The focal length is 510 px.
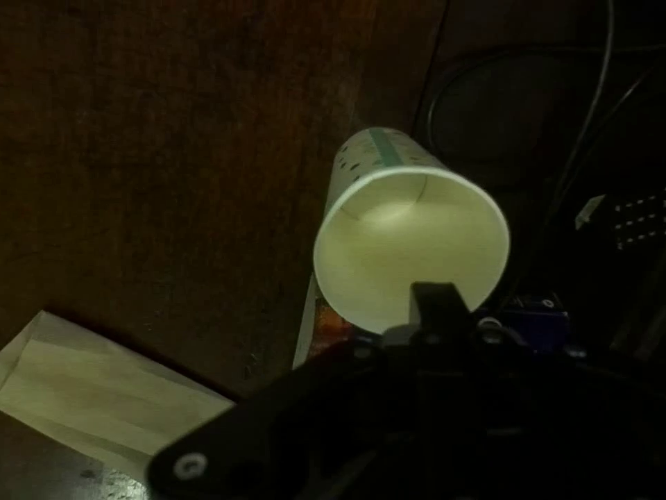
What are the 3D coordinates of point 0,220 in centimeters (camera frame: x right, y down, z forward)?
(-20.5, -1.8, 32.0)

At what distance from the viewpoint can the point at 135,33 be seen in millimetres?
274

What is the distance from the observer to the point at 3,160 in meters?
0.301

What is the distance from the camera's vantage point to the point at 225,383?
0.403 metres

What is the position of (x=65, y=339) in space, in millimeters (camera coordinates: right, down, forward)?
(-183, 62, 354)

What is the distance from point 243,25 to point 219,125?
57mm

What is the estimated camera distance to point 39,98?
0.937 ft

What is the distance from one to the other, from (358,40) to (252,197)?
11.4 centimetres

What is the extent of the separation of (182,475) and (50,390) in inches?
14.00

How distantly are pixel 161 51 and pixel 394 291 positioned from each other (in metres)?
0.181

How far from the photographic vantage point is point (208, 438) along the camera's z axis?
9.2 cm

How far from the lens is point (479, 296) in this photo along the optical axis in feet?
0.664

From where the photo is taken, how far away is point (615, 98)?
31.6 centimetres

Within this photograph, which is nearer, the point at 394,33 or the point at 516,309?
the point at 394,33

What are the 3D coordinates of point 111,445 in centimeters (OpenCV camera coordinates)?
(-18.1, 16.0, 41.9)

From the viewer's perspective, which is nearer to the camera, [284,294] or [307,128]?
[307,128]

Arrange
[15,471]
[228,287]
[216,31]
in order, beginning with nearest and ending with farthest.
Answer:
[216,31] → [228,287] → [15,471]

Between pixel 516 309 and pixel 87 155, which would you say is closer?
pixel 87 155

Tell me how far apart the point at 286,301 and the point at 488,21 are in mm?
221

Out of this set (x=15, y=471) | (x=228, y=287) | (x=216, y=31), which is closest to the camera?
(x=216, y=31)

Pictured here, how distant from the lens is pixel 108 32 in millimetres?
272

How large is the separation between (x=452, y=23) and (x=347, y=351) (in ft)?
0.771

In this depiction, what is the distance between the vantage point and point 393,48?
11.37 inches
